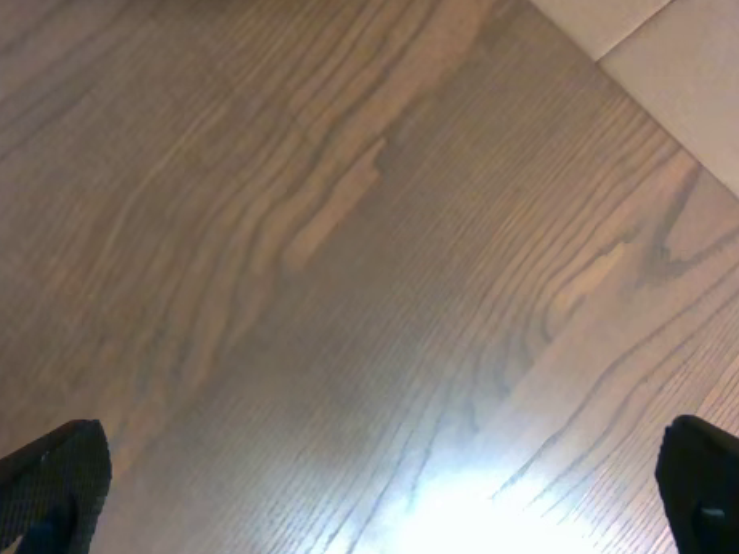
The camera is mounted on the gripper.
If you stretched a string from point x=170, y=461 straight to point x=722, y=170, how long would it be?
roughly 18.4 inches
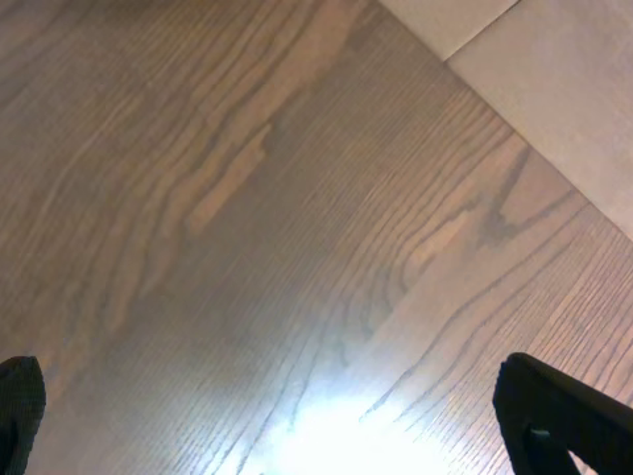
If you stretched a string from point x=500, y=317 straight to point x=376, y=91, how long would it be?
roughly 9.6 inches
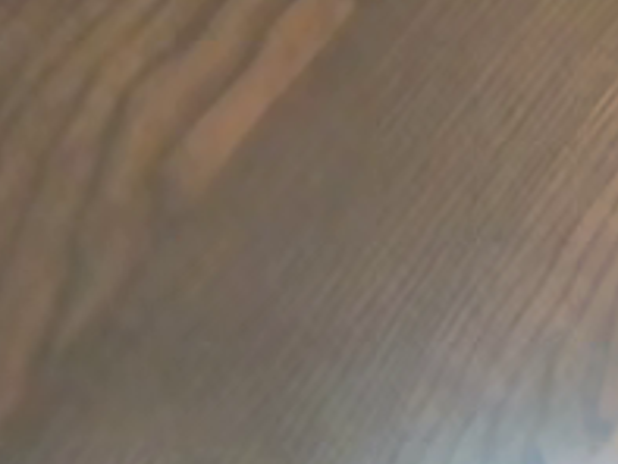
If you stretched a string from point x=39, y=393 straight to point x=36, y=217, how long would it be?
roughly 2.5 inches
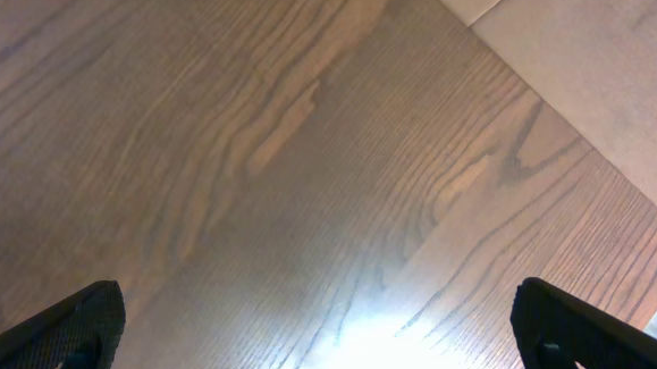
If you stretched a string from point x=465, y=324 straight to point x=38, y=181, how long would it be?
roughly 18.2 inches
